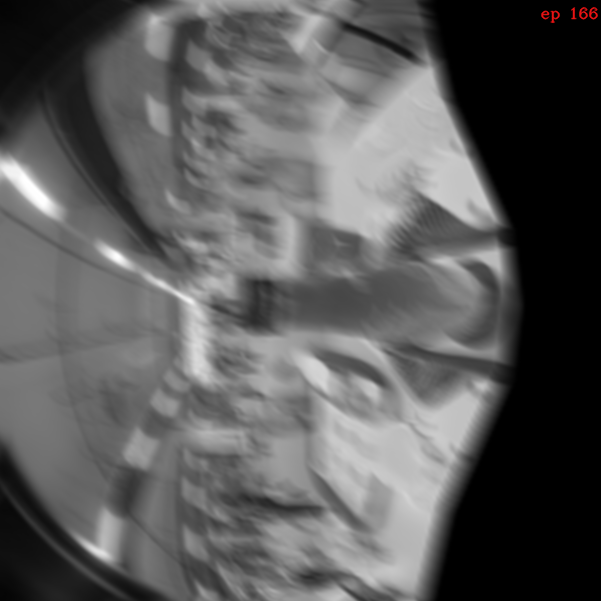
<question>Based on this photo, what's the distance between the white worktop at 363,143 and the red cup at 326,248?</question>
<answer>235 mm</answer>
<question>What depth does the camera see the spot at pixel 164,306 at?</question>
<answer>6355 mm</answer>
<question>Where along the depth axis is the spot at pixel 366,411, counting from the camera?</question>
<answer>362 mm</answer>
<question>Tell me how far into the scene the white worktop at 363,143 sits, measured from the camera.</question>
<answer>360 mm</answer>
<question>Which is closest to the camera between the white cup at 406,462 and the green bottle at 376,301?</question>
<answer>the green bottle</answer>
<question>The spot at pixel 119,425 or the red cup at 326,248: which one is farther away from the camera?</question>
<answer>the spot at pixel 119,425</answer>
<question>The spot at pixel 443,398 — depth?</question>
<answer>73 mm</answer>
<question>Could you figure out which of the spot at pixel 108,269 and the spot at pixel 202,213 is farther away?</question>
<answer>the spot at pixel 202,213</answer>
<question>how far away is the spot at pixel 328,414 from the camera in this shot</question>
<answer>489 mm</answer>
